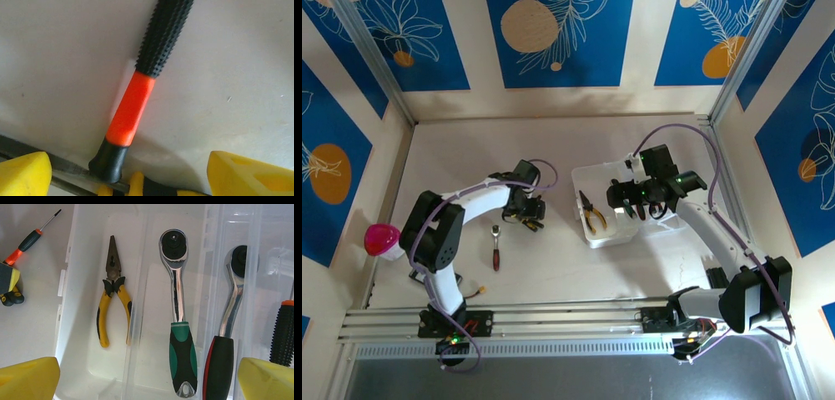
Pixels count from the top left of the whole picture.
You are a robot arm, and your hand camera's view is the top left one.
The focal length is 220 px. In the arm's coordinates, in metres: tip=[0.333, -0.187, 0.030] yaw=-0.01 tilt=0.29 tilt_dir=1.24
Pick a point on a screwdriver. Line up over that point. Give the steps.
Screwdriver: pixel (155, 55)
Where the gripper would land: (128, 160)
Offset right in the picture ≈ 0.012 m
Offset up in the picture ≈ 0.046 m
Picture right, in the arm's axes = (cos(yaw), sin(yaw)) = (cos(-0.01), sin(-0.01)) = (1.000, -0.010)
Picture up, in the arm's axes = (-sin(yaw), cos(yaw)) = (0.010, 1.000)
Move = offset right × picture right + offset up × picture up = 0.012 × (1.000, -0.010) + 0.046 × (0.010, 1.000) = (0.012, 0.046) m
New position = tip + move = (0.333, -0.187) + (0.012, 0.046) = (0.345, -0.141) m
Distance to move = √(0.012² + 0.046²) = 0.048 m
Lined up before the move (within 0.02 m)? 0.048 ≥ 0.02, so no
